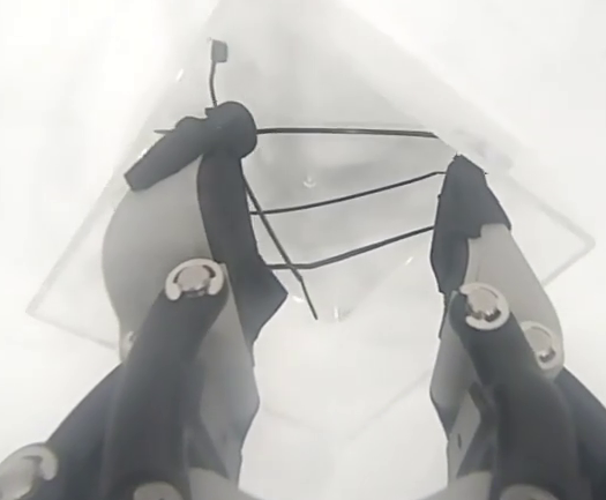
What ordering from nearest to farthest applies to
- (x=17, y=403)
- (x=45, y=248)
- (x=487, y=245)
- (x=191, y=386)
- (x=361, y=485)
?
(x=191, y=386) < (x=487, y=245) < (x=45, y=248) < (x=17, y=403) < (x=361, y=485)

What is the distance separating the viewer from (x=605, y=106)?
132 mm

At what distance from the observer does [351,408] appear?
22.2cm

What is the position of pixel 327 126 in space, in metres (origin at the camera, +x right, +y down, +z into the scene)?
(0.008, -0.036, 0.141)

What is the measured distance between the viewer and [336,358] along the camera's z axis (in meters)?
0.203

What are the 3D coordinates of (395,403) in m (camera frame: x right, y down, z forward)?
(0.040, 0.061, 0.219)

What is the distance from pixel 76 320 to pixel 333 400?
0.334 ft

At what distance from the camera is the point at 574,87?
12.9 cm

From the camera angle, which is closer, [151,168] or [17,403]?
[151,168]

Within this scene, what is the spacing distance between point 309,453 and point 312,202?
0.133m

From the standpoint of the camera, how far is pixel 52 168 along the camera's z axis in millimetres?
155

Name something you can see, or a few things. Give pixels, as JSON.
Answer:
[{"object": "clear tray", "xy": [352, 71]}]

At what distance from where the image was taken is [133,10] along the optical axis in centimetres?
12.5

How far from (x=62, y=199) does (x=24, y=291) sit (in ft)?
0.142

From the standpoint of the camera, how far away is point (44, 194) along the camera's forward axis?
0.528 feet

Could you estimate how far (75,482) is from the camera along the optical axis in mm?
79

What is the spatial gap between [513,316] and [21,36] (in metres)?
0.133

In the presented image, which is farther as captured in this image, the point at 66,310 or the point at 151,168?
the point at 66,310
